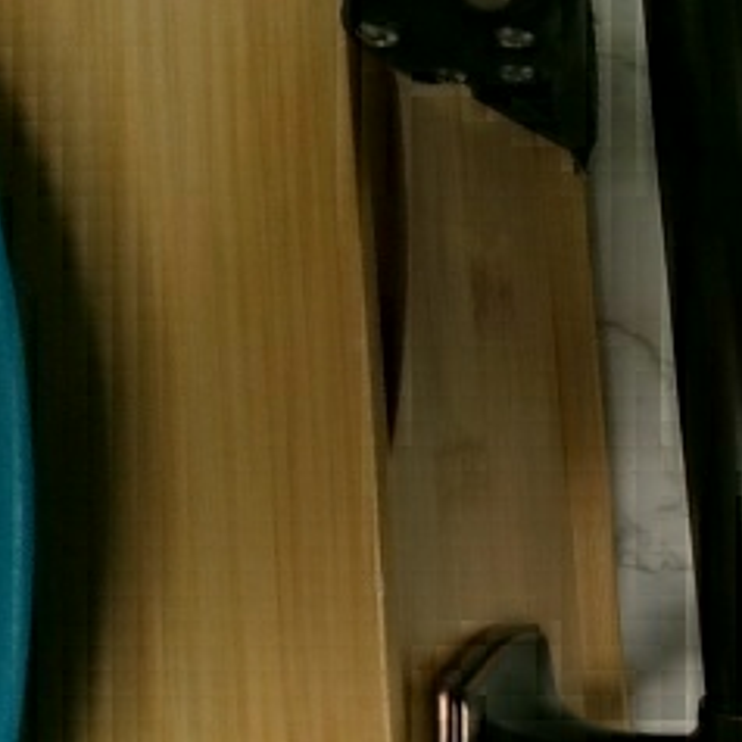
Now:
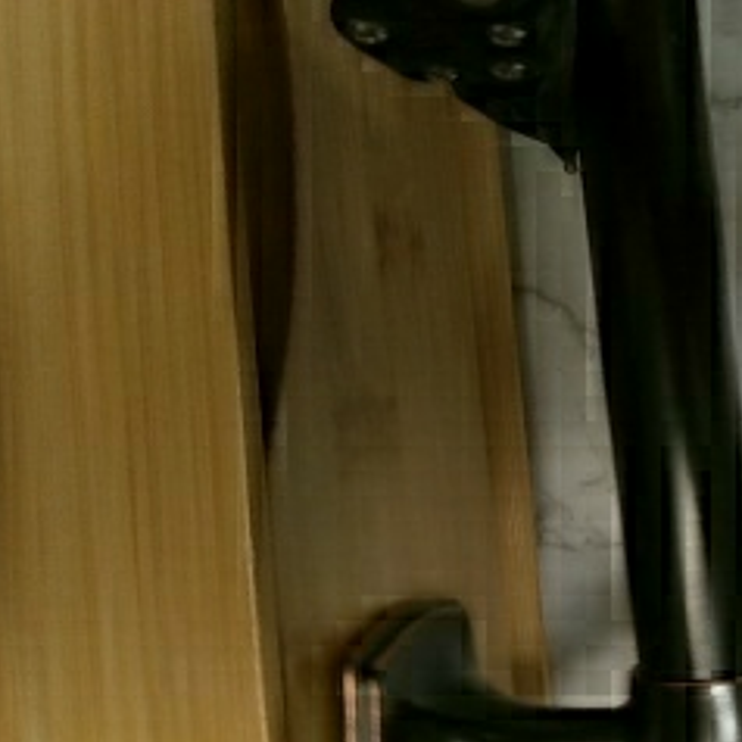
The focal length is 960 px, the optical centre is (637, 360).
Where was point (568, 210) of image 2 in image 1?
[650, 246]
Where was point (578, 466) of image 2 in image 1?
[654, 491]
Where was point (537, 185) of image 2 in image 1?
[620, 222]
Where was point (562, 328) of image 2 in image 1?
[642, 359]
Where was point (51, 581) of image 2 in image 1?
[206, 596]
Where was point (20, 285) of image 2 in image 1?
[182, 332]
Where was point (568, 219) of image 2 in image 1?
[649, 254]
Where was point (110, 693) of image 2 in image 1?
[256, 699]
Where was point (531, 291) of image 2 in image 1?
[612, 323]
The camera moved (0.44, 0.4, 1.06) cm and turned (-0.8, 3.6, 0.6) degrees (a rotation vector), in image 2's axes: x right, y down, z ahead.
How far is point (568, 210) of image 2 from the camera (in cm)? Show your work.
Match in image 1: (650, 246)
Lens distortion: small
Corrected for the turn = (650, 246) rotated by (0.8, -3.6, -0.6) degrees = (588, 232)
Shift in y = 232 - 210 = 22 px
Pixels from centre = 232 - 360 = -128 px
Depth = (focal length * move down - pixels from centre * move ahead) / shift = (960 * 0.4 - (-128) * 1.06) / 22 = (384 - (-135.68)) / 22 = 519.68 / 22 = 23.6 cm
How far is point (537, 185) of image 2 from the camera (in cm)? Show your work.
Match in image 1: (620, 222)
Lens distortion: small
Corrected for the turn = (620, 222) rotated by (0.8, -3.6, -0.6) degrees = (558, 208)
Shift in y = 208 - 185 = 23 px
Pixels from centre = 208 - 360 = -152 px
Depth = (focal length * move down - pixels from centre * move ahead) / shift = (960 * 0.4 - (-152) * 1.06) / 23 = (384 - (-161.12)) / 23 = 545.12 / 23 = 23.7 cm
